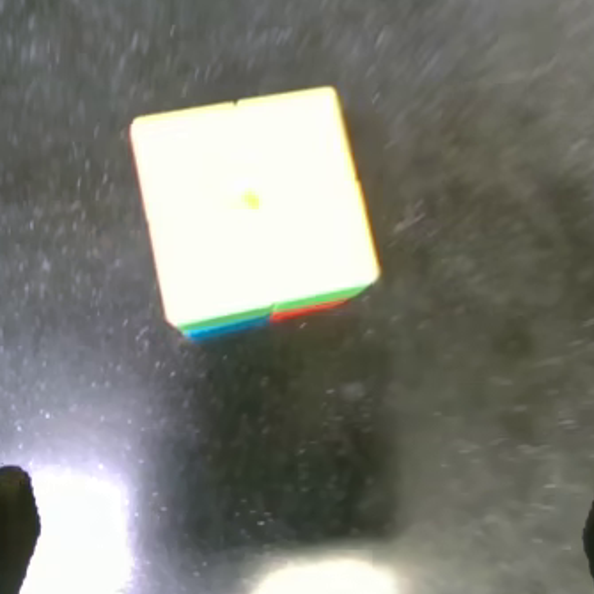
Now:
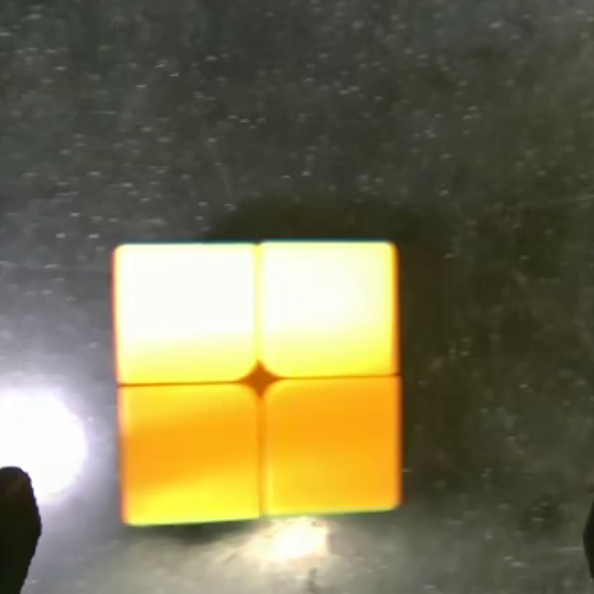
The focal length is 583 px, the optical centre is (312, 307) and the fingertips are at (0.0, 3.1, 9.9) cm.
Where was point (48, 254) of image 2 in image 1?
[71, 197]
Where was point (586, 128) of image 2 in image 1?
[473, 33]
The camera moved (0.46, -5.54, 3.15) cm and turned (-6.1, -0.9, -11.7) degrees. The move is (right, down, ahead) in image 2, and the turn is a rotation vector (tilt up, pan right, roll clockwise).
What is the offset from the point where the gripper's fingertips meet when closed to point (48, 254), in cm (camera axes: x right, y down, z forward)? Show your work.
In image 1: (71, 197)
Lens distortion: small
Without the rotation = (71, 197) rotated by (6.1, 0.9, 11.7) degrees = (109, 85)
Shift in y = 85 − 254 = -169 px
Pixels from centre = 85 − 307 = -222 px
Depth = (focal length × move down − pixels from centre × move ahead) ÷ shift = (583 × (-5.54) − (-222) × 3.15) ÷ (-169) = (-3229.82 − (-699.3)) ÷ (-169) = -2530.52 ÷ (-169) = 15.0 cm
Right of the camera = (x − centre x) × depth ÷ focal length = (48 − 312) × 15.0 ÷ 583 = -6.8 cm
Down from the camera = (y − centre y) × depth ÷ focal length = (254 − 307) × 15.0 ÷ 583 = -1.4 cm
Offset = (right, down, depth) − fingertips = (-6.8, -1.4, 15.0) − (0.0, 3.1, 9.9) = (-6.8, -4.5, 5.1) cm
If I closed now, would that point be between the fingertips? no
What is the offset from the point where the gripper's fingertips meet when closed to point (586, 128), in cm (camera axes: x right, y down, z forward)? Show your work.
In image 1: (473, 33)
Lens distortion: small
Without the rotation = (473, 33) rotated by (6.1, 0.9, 11.7) degrees = (554, -6)
Shift in y = -6 − 128 = -134 px
Pixels from centre = -6 − 307 = -313 px
Depth = (focal length × move down − pixels from centre × move ahead) ÷ shift = (583 × (-5.54) − (-313) × 3.15) ÷ (-134) = (-3229.82 − (-985.95)) ÷ (-134) = -2243.87 ÷ (-134) = 16.7 cm
Right of the camera = (x − centre x) × depth ÷ focal length = (586 − 312) × 16.7 ÷ 583 = 7.8 cm
Down from the camera = (y − centre y) × depth ÷ focal length = (128 − 307) × 16.7 ÷ 583 = -5.1 cm
Offset = (right, down, depth) − fingertips = (7.8, -5.1, 16.7) − (0.0, 3.1, 9.9) = (7.8, -8.2, 6.8) cm
If I closed now, would that point be between the fingertips? no
